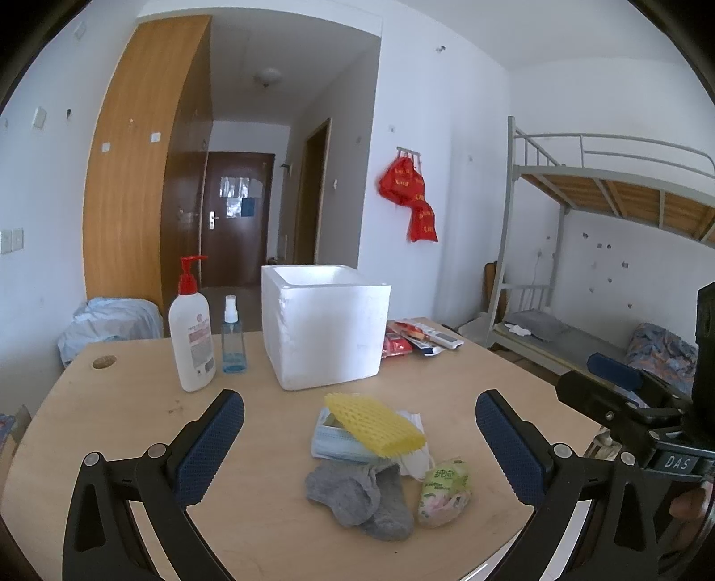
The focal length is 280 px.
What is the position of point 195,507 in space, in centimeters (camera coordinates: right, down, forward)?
(-15.5, 18.6, 17.7)

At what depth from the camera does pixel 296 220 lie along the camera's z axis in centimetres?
297.1

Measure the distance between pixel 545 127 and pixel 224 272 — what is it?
4.36 m

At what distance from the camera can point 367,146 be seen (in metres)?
1.58

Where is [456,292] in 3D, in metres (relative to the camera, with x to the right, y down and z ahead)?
(0.836, -0.163, 2.272)

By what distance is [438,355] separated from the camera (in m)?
0.57

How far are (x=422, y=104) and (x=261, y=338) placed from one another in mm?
2009

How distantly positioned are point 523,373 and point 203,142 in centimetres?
363.2

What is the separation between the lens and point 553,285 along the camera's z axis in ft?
6.40

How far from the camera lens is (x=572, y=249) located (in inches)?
69.20

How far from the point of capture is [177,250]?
1809 mm

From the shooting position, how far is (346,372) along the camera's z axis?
0.43m

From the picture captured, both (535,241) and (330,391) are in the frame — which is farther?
(535,241)

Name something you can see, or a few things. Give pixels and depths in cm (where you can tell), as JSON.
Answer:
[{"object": "white foam box", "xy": [326, 324], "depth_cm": 38.5}, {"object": "green tissue pack", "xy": [445, 492], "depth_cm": 21.0}, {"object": "yellow foam net", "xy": [376, 425]}, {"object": "pump lotion bottle", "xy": [192, 331], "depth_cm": 33.3}, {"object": "grey sock", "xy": [360, 501], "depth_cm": 19.7}, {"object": "bunk bed", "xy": [629, 199]}]

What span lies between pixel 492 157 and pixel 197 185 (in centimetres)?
314.7

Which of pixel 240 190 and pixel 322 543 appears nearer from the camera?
pixel 322 543

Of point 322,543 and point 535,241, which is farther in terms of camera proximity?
point 535,241

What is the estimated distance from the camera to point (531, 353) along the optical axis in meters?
1.35
